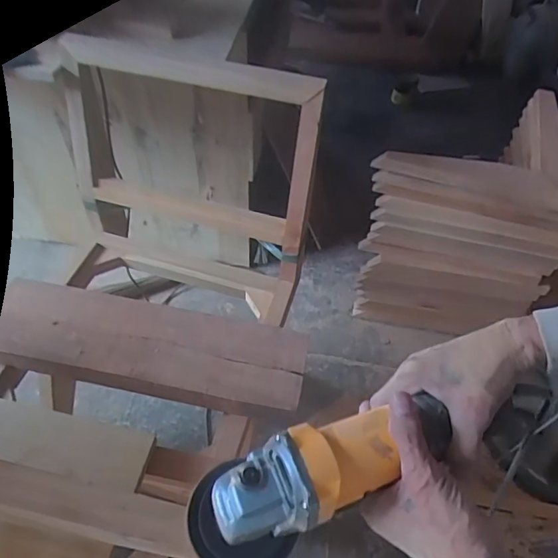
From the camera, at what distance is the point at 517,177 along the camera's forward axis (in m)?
1.15

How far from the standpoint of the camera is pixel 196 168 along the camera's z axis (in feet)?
4.32

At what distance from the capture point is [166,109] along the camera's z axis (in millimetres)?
1156

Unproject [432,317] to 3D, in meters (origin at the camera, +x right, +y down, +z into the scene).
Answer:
(0.450, 0.114, 1.437)

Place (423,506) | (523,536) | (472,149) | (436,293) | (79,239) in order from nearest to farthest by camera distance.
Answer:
(423,506) < (523,536) < (436,293) < (79,239) < (472,149)

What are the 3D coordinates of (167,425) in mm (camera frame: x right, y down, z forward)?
(-284, 374, 1250)

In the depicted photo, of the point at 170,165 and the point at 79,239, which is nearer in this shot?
the point at 170,165

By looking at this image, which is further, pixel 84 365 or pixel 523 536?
pixel 523 536

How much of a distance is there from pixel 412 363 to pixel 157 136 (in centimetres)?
101.3

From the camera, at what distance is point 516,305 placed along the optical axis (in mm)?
1357

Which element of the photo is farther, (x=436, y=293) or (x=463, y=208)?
(x=436, y=293)

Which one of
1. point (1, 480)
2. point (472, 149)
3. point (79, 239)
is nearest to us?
point (1, 480)

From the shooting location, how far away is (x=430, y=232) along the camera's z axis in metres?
1.25

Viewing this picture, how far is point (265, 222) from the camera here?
947mm

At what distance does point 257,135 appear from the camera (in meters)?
1.23

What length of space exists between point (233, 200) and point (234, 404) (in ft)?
2.45

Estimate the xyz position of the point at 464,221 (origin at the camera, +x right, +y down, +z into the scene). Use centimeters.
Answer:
(45.8, -14.2, 121.3)

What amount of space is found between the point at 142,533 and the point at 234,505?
94 mm

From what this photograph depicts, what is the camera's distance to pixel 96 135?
38.13 inches

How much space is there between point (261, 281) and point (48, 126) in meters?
0.71

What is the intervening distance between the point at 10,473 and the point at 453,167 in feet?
3.48

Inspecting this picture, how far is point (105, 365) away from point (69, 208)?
80.7 cm

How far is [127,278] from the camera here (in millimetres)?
1322
